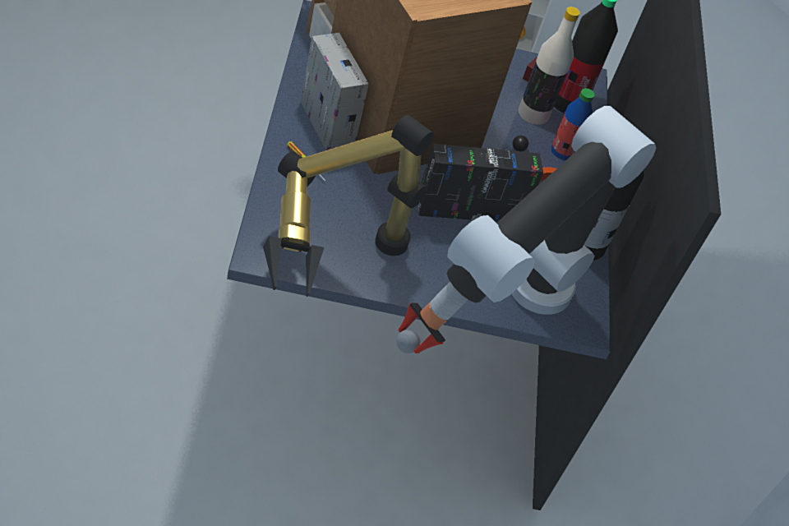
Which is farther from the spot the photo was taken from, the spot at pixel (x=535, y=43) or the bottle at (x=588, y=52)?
spot at pixel (x=535, y=43)
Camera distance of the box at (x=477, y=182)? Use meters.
2.34
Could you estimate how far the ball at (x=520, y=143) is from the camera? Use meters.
2.57
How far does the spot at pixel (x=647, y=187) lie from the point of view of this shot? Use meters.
2.36
